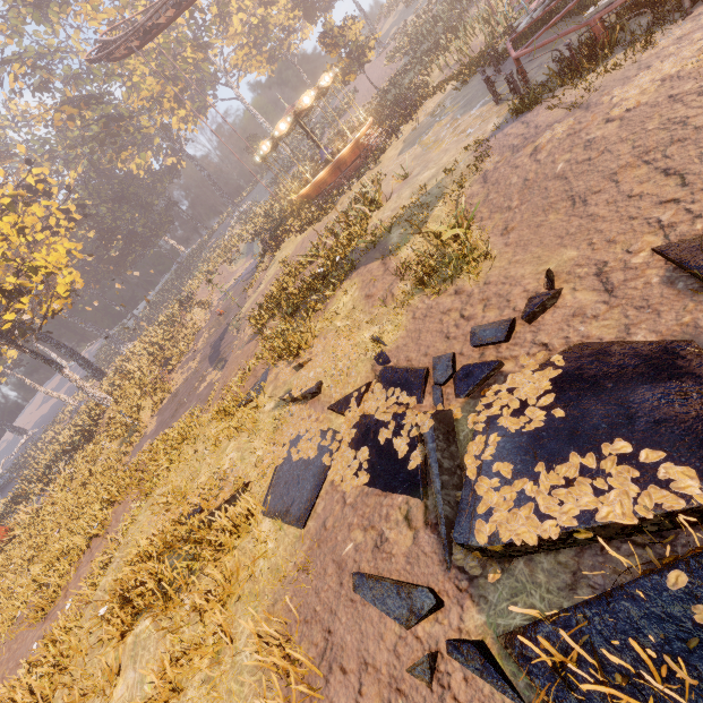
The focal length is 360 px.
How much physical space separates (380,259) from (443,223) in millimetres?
1824

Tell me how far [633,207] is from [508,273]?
1737mm

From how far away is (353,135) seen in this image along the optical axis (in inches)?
1079

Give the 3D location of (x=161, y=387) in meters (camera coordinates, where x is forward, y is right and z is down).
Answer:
(21.86, -11.37, 2.16)

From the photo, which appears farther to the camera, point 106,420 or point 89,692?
point 106,420

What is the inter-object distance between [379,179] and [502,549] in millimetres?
15481

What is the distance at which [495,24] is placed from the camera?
19662 mm

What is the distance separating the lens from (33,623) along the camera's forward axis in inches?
373

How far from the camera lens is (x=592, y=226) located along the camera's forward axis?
16.9 ft

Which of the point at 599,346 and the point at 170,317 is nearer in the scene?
the point at 599,346

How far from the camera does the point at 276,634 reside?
4.17 meters

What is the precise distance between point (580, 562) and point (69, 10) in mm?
68606

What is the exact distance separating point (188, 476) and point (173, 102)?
57.7 meters

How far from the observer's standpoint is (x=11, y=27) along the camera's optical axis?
43509mm

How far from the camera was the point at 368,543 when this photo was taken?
4.35 metres

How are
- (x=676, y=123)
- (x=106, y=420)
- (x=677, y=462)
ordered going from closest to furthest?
(x=677, y=462)
(x=676, y=123)
(x=106, y=420)

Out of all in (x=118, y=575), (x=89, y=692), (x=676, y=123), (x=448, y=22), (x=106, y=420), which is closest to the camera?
(x=676, y=123)

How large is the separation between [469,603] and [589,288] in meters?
3.81

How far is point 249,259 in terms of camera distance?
121 feet

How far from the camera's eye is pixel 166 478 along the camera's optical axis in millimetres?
9027

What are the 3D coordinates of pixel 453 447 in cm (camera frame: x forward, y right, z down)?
(424, 120, 113)

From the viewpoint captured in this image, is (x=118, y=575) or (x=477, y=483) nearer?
(x=477, y=483)

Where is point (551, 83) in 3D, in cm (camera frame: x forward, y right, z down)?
(924, 519, -694)
